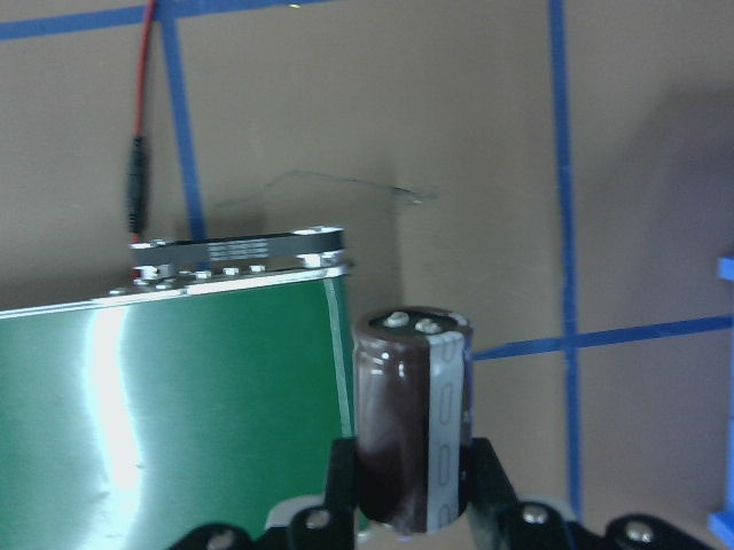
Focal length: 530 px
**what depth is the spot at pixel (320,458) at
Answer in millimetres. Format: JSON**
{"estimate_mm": 292}

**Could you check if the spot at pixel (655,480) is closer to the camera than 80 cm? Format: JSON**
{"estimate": true}

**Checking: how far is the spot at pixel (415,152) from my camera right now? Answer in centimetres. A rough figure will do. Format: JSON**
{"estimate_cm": 33}

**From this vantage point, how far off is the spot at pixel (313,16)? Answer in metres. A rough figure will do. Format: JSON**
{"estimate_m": 0.32}

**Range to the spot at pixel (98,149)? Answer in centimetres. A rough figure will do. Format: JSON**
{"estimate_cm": 33}

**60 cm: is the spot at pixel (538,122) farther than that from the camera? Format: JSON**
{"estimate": false}

